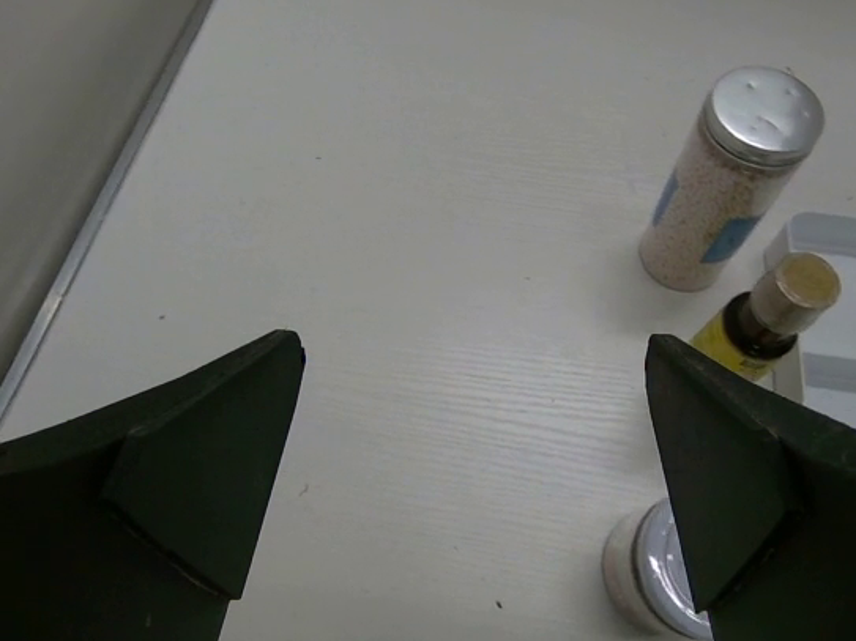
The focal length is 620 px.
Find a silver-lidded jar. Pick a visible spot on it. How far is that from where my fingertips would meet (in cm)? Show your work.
Where the fingertips would meet: pixel (470, 346), depth ≈ 14.9 cm
Silver-lidded jar: pixel (759, 128), depth ≈ 30.0 cm
Ahead = object depth − fingertip depth = 30.0 − 14.9 = 15.1 cm
Right of the fingertips ≈ 13.5 cm
Down from the fingertips ≈ -8.9 cm
Total distance = √(ahead² + right² + down²) = √(15.1² + 13.5² + (-8.9)²) = 22.1 cm
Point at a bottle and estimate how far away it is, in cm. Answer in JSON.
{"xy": [754, 329], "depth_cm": 28.3}
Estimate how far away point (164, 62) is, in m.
0.563
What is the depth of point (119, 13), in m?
0.504
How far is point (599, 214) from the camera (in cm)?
45.1
